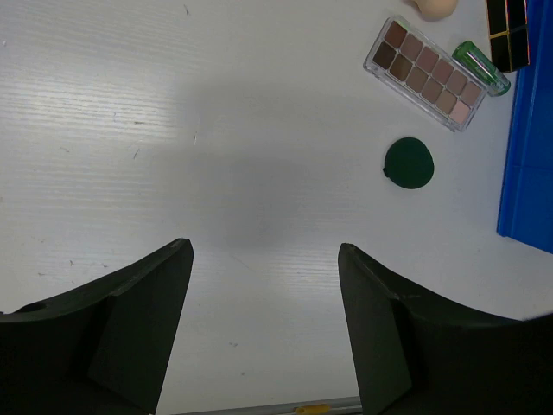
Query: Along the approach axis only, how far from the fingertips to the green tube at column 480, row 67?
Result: 23.5 cm
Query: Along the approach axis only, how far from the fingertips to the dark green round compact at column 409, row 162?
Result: 17.6 cm
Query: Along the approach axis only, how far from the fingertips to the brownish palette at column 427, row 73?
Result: 22.8 cm
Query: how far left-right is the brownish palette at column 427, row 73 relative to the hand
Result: 15.0 cm right
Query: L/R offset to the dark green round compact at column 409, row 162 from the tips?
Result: 13.9 cm right
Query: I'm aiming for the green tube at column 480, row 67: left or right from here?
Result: Right
